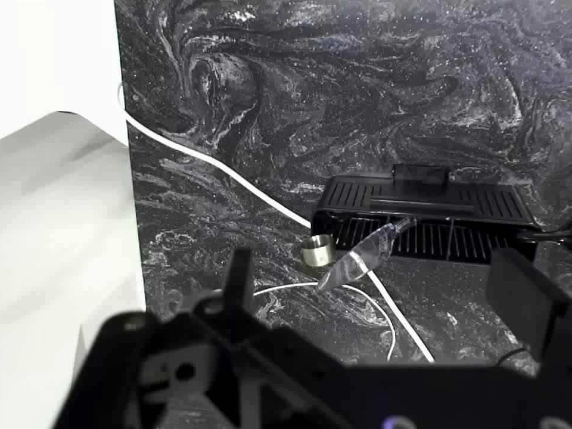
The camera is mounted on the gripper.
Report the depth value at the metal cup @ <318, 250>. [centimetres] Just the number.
49.6
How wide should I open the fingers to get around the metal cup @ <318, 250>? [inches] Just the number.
1.5
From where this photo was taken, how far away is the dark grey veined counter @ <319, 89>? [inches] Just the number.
23.0
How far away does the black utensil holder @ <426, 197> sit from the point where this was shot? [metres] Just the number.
0.541
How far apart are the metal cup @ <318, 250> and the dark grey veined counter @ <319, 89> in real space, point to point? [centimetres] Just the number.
22.6
